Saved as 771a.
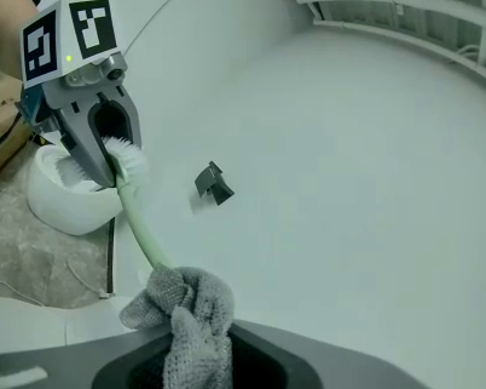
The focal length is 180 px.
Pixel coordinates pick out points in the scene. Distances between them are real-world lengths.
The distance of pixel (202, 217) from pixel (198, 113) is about 993 mm.
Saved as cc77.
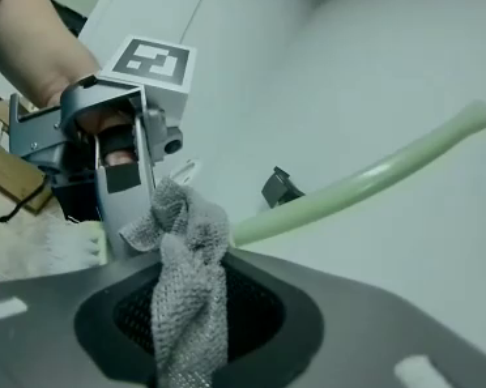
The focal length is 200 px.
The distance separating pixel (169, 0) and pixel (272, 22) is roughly 869 mm.
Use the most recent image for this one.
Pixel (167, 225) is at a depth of 107 mm.
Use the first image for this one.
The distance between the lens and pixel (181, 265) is 756 mm.
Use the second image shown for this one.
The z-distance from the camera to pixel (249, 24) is 1219 mm.
